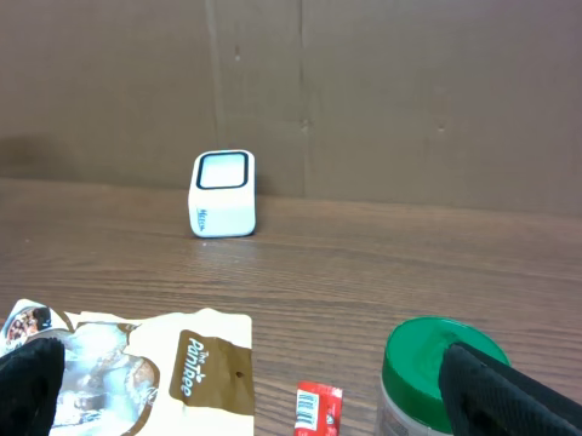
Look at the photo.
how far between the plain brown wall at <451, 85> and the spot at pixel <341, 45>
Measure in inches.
Around 6.1 inches.

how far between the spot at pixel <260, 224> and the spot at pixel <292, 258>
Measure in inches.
Around 4.2 inches.

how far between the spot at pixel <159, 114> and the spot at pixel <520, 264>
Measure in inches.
Around 22.8 inches.

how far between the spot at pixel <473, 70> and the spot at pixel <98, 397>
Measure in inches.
Around 21.5 inches.

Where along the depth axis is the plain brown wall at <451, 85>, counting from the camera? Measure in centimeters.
About 53.3 centimeters.

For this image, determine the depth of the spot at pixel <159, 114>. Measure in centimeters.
Its depth is about 67.0 centimeters.

